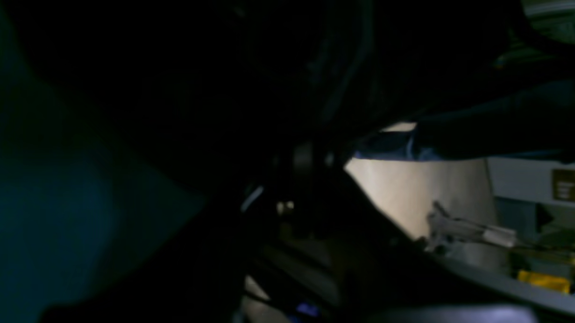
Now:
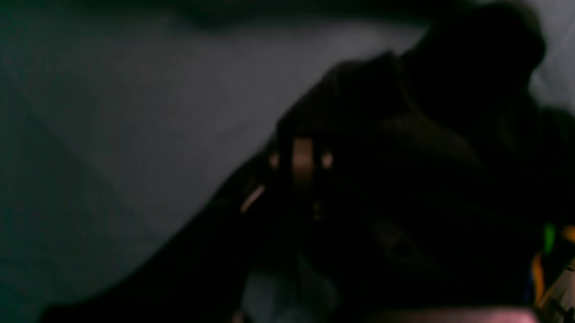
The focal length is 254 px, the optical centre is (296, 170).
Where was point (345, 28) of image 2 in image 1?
out of view
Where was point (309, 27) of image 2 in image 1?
out of view
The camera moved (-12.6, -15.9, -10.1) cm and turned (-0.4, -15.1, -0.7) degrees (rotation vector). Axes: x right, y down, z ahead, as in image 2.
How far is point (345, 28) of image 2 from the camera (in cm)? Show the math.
In image 1: out of view, so can't triangulate
Depth ≈ 14.8 cm
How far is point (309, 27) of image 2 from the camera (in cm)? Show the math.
In image 1: out of view, so can't triangulate
Depth ≈ 14.1 cm
